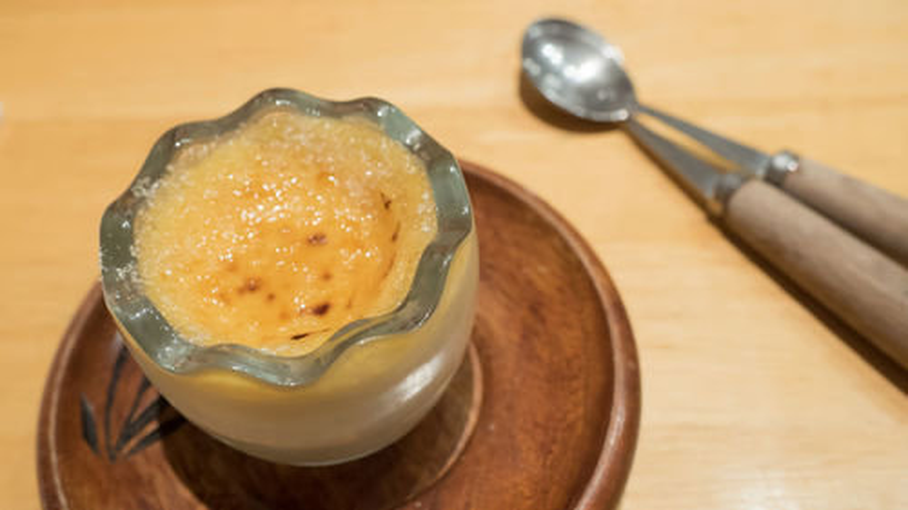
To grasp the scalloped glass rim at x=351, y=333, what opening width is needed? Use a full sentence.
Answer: The true width of the scalloped glass rim at x=351, y=333 is 71 mm.
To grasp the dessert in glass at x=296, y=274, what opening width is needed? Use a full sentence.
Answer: The true width of the dessert in glass at x=296, y=274 is 75 mm.
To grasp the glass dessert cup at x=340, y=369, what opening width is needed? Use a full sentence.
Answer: The true width of the glass dessert cup at x=340, y=369 is 70 mm.
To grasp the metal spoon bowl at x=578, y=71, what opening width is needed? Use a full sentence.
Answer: The true width of the metal spoon bowl at x=578, y=71 is 25 mm.
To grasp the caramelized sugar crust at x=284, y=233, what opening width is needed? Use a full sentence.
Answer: The true width of the caramelized sugar crust at x=284, y=233 is 63 mm.
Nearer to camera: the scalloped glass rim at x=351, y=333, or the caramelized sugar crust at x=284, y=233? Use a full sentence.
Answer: Comparing how far the scalloped glass rim at x=351, y=333 and the caramelized sugar crust at x=284, y=233 are from the camera, the nearer is the scalloped glass rim.
